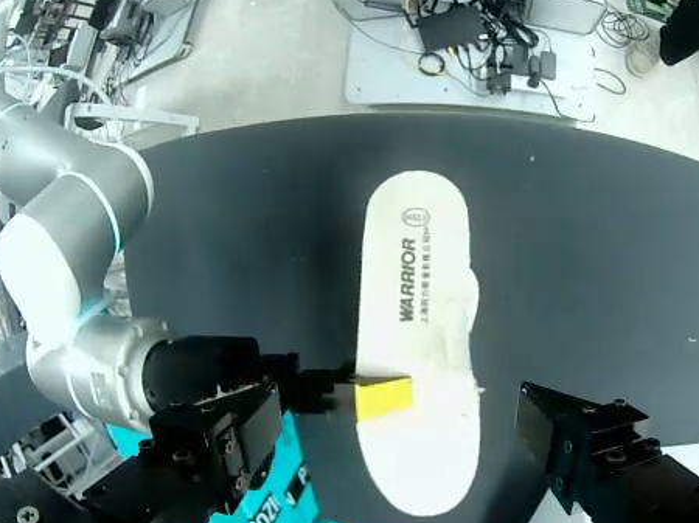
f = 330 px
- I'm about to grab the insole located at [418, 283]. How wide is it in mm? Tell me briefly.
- Something like 70 millimetres.
